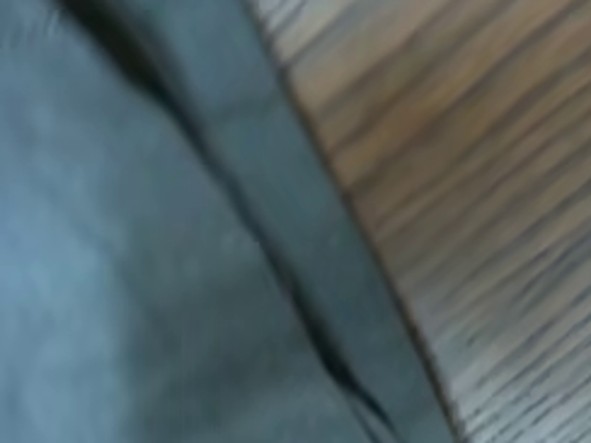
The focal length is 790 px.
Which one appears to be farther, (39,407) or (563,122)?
(39,407)

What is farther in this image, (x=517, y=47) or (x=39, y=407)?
(x=39, y=407)

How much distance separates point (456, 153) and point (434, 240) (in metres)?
0.020

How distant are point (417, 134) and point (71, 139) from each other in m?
0.073

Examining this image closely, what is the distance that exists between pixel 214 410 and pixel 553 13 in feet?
0.366

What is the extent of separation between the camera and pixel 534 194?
167 mm

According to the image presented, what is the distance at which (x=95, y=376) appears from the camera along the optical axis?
0.604 feet

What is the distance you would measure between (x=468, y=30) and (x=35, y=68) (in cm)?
9.0

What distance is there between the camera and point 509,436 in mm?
183

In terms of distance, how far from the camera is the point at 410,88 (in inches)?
6.49

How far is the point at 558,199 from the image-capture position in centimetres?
16.6

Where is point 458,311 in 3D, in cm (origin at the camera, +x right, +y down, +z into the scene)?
(3.8, 2.1, 17.6)

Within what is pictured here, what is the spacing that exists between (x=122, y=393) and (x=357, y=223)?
66 millimetres

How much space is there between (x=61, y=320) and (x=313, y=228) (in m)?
0.062

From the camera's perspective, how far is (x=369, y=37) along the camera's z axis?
0.164 metres

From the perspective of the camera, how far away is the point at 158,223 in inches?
6.96

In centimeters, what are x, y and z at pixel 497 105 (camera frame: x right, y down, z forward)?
(4.3, -2.4, 16.3)

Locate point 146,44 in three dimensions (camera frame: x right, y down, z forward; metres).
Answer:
(-0.029, -0.036, 0.169)

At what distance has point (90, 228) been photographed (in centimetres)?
18.0

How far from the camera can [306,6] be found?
164 mm
